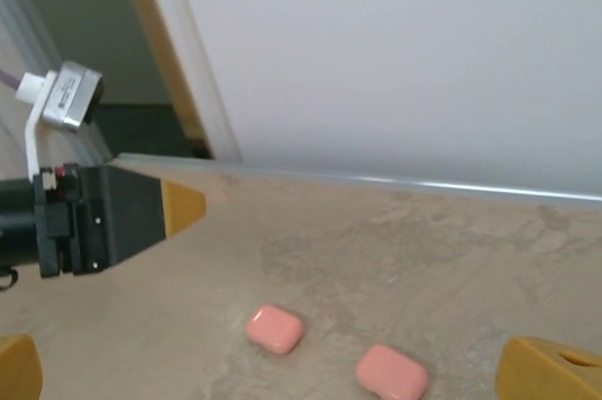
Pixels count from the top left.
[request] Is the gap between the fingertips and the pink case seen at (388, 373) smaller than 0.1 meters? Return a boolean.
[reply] False
